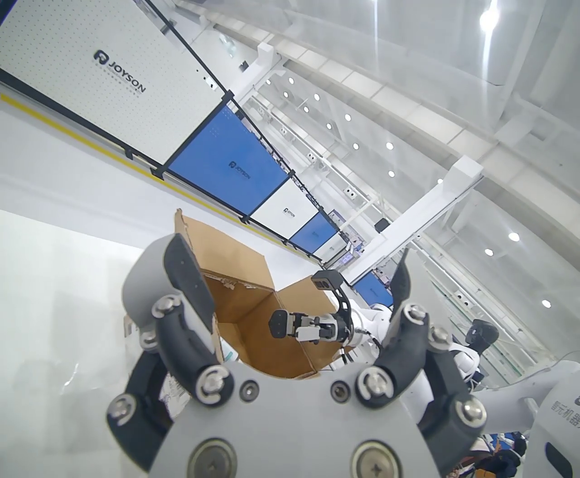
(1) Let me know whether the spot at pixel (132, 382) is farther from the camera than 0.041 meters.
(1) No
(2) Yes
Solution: 2
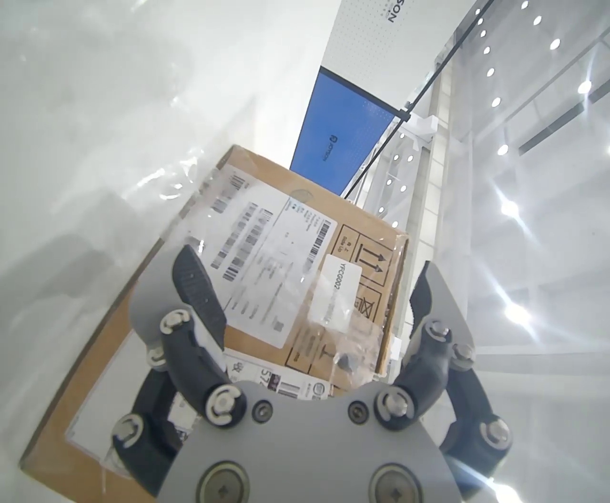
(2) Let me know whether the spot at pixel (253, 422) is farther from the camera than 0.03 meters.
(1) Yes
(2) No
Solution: 1
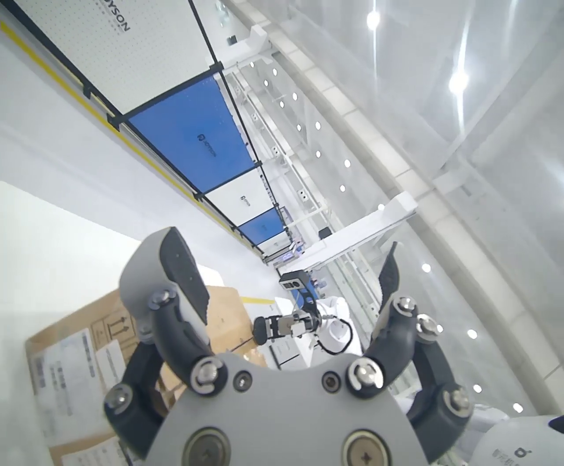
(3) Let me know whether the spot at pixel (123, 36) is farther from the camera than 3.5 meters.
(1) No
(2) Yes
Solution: 1
